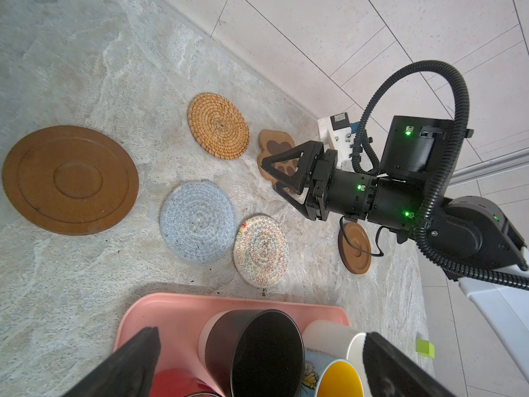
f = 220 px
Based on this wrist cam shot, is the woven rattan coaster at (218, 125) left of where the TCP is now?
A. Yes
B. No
A
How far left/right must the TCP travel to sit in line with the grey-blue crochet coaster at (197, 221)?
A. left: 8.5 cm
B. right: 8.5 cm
A
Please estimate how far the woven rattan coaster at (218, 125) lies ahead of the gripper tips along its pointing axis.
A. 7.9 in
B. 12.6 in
B
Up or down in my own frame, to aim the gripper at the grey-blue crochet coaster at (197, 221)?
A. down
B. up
A
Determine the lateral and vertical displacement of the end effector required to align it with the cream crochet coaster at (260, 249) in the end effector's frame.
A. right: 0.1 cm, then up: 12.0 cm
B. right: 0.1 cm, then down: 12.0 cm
B
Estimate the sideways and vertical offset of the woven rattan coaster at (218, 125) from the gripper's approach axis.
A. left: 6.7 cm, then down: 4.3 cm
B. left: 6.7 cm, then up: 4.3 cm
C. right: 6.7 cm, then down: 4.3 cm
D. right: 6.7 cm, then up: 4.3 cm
B
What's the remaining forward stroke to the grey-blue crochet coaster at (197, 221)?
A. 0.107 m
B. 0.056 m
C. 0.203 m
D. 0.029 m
C
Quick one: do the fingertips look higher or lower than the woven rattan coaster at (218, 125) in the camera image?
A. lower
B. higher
A
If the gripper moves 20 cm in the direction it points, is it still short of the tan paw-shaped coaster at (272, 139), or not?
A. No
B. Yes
B
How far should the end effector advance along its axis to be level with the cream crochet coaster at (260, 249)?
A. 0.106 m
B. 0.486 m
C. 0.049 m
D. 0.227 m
D
